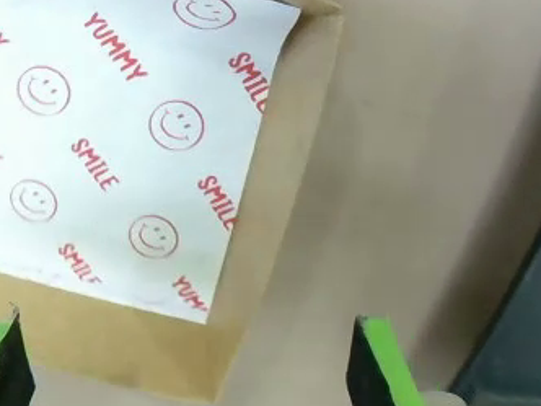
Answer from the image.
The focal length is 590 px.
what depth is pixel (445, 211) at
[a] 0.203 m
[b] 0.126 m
a
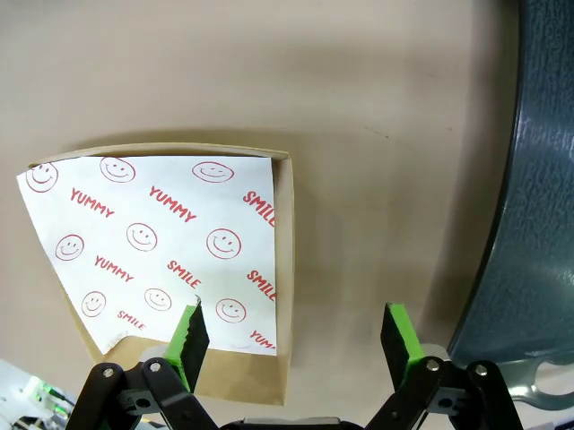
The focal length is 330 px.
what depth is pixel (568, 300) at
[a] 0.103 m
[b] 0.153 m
b
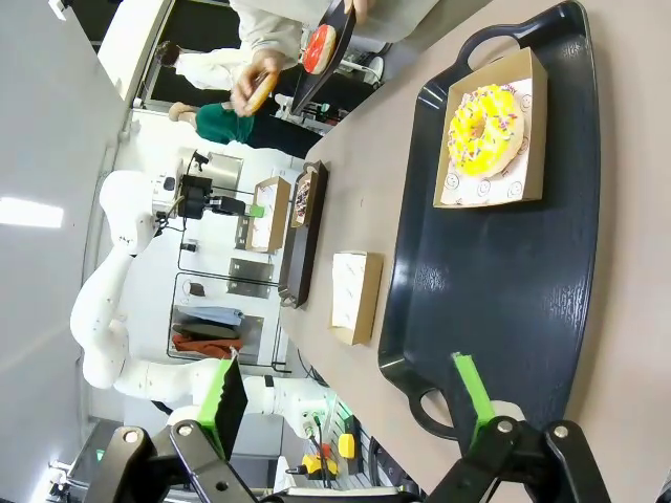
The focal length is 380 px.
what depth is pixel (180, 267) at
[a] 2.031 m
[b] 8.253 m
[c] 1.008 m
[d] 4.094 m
d
